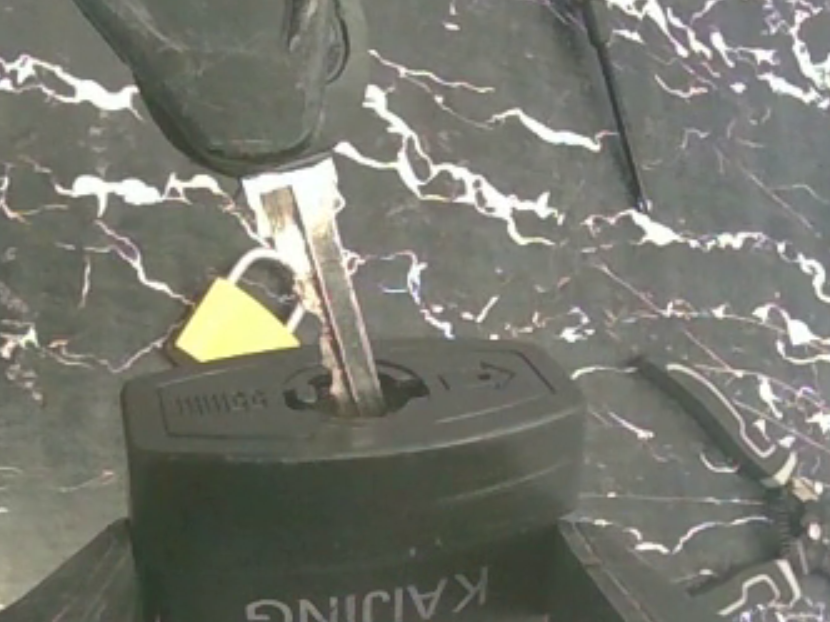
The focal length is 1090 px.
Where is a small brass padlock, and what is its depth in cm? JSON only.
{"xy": [228, 325], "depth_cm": 35.2}
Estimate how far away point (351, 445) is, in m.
0.12
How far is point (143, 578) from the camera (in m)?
0.13
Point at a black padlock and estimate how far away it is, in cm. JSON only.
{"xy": [346, 538], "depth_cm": 12.5}
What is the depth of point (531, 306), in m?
0.45
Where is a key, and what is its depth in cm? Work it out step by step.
Location: (296, 196)
Edges: (287, 170), (349, 414)
Span in the image = √((349 - 287)² + (414 - 170)²) = 252 px
Physical span ≈ 3.0 cm
Distance from the camera = focal length × physical span / span in the image = 1090 × 3.0 / 252 = 13.0 cm
